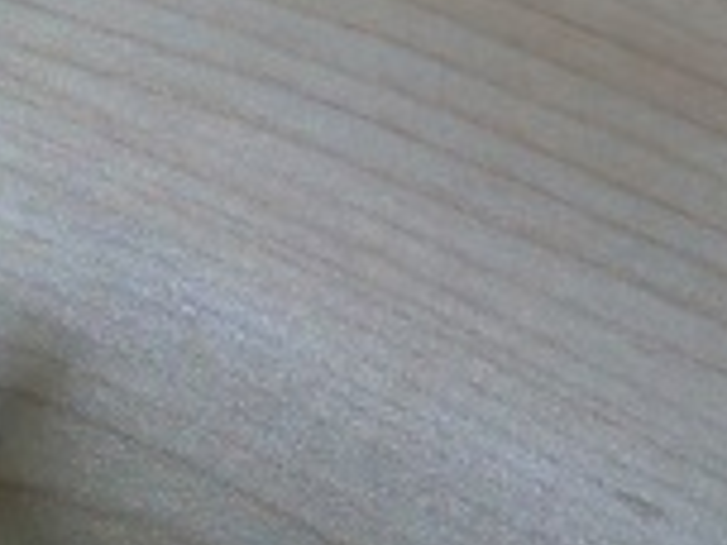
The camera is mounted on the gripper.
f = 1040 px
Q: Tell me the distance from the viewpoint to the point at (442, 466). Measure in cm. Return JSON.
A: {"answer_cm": 9.9}
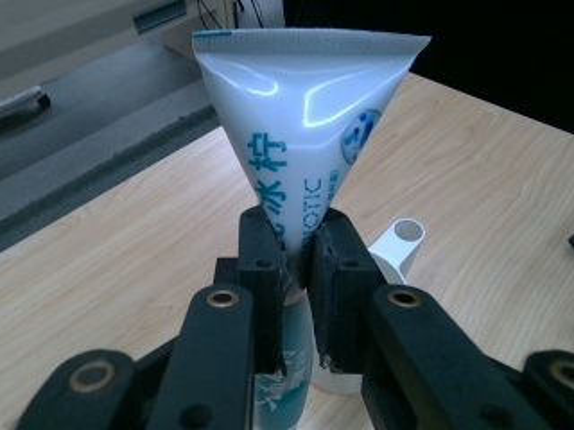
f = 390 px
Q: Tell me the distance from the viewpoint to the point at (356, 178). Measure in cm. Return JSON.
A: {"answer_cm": 45.9}
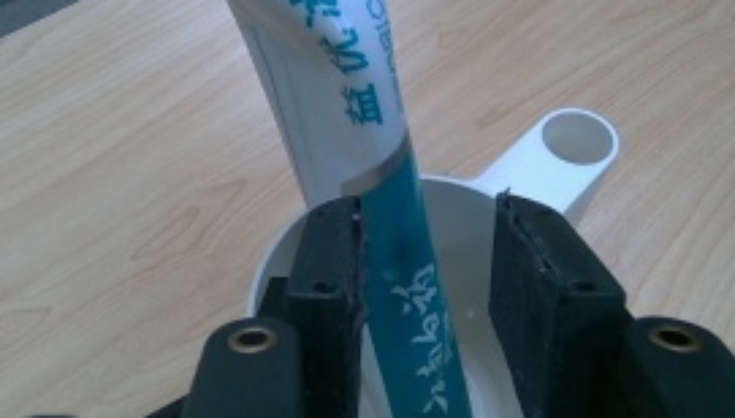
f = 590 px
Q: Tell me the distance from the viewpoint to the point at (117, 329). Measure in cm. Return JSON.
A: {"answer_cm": 23.8}
